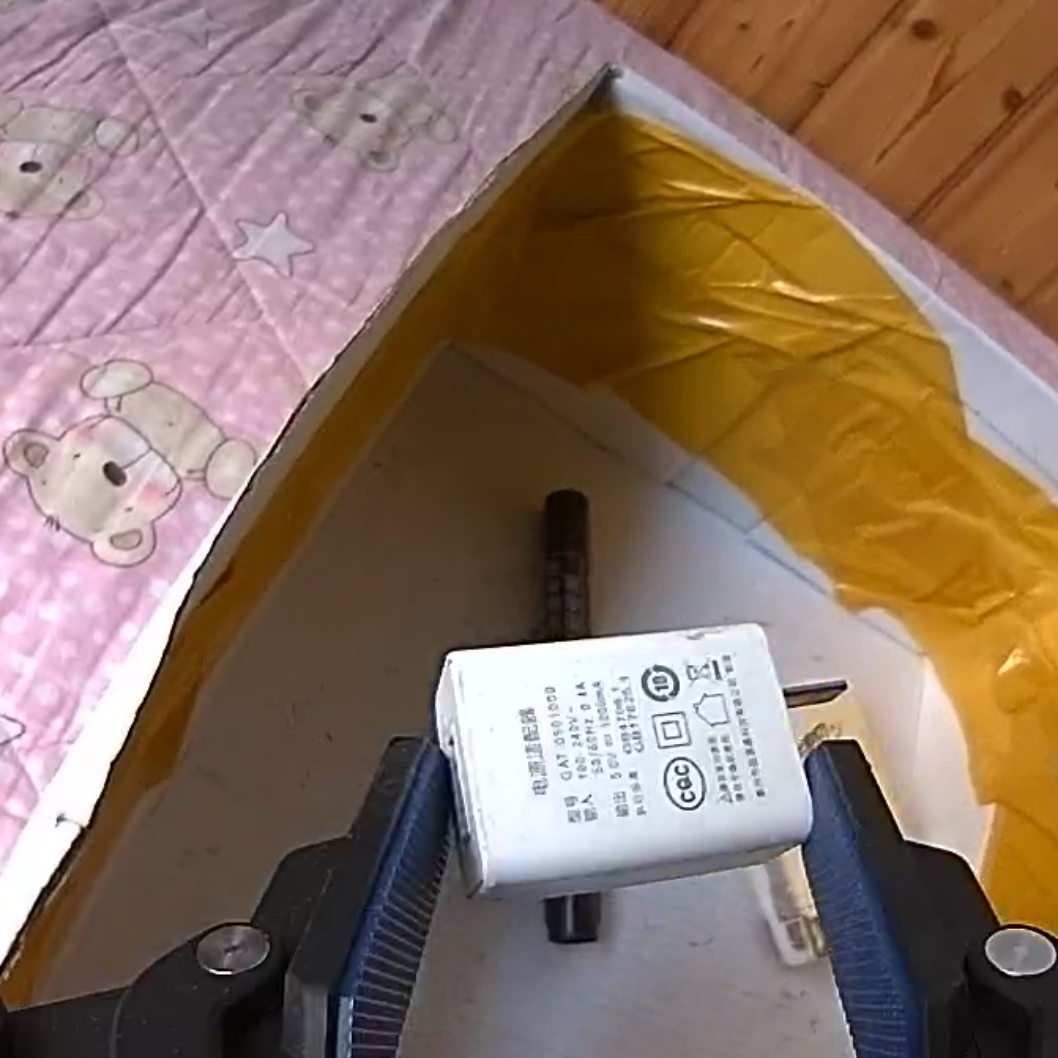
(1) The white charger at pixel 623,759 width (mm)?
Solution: 42
